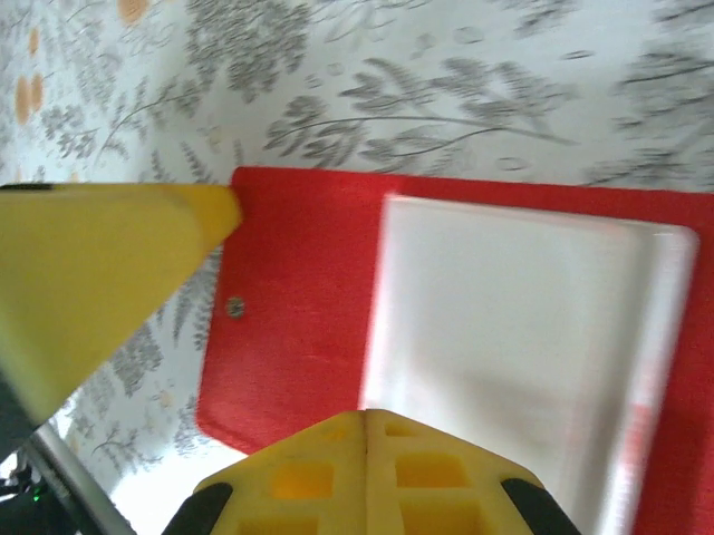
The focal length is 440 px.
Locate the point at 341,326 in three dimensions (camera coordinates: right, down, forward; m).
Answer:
(-0.006, 0.020, 0.146)

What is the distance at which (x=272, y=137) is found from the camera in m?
0.17

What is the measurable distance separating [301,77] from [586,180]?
10.3cm

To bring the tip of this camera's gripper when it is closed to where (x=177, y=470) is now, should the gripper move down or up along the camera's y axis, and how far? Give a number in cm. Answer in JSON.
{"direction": "down", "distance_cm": 7.4}

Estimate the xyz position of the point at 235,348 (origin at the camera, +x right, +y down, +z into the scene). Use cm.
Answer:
(-5.2, 3.4, 18.1)

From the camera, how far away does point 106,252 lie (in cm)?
7.0

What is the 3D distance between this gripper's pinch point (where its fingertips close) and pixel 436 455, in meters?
0.03

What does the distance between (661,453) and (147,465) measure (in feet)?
0.86

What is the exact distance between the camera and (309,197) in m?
0.15

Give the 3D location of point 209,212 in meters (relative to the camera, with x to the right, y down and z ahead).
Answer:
(-0.054, -0.020, 0.156)

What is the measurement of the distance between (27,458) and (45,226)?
0.45m

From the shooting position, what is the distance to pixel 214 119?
0.624 feet

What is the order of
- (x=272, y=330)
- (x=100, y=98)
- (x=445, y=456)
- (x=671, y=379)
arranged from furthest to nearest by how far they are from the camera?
1. (x=100, y=98)
2. (x=272, y=330)
3. (x=671, y=379)
4. (x=445, y=456)

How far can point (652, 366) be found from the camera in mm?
93

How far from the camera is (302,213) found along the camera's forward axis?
155mm

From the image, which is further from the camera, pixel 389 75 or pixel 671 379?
pixel 389 75

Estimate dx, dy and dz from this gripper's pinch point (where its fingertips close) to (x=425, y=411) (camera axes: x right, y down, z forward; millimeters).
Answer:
(18, 8, 37)

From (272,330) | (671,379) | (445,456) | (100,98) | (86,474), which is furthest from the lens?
(86,474)

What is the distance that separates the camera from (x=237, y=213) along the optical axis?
168 mm

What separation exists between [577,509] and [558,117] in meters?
0.10

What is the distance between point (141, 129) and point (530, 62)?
0.21 m

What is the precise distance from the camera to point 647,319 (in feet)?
0.31

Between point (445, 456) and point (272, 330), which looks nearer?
point (445, 456)

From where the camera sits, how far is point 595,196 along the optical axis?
0.10 metres

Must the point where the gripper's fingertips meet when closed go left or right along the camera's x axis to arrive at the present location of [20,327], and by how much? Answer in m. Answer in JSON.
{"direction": "left", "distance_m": 0.049}

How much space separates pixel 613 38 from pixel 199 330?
19.3 centimetres

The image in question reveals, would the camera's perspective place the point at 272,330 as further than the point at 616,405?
Yes
